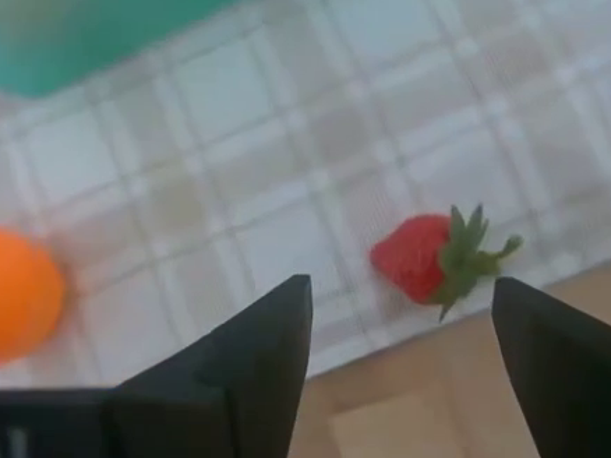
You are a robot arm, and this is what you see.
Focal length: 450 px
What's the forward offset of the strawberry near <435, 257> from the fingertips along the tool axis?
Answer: Something like 0.046 metres.
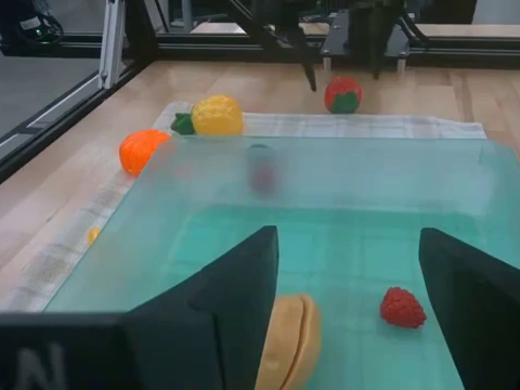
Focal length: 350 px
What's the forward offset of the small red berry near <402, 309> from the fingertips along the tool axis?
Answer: Something like 0.077 metres.
